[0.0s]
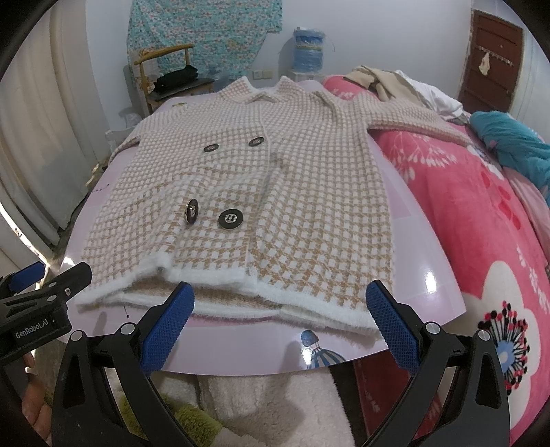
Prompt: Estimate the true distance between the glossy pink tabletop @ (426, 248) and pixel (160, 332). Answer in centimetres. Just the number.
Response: 27.9

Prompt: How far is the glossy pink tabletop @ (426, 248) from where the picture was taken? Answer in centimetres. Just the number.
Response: 22.2

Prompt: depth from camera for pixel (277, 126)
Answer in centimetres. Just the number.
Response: 40.2

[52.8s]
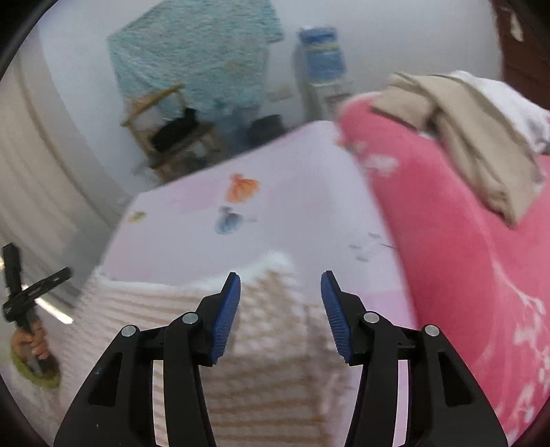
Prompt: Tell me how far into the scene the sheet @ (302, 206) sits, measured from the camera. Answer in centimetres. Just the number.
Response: 28.4

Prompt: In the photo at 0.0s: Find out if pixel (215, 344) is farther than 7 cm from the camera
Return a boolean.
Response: true

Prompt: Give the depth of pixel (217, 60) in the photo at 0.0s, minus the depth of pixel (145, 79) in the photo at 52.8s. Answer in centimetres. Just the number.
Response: 21.4

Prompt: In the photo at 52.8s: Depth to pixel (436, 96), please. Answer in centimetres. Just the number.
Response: 22.4

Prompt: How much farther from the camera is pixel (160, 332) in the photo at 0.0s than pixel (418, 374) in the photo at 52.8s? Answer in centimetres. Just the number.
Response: 2.1

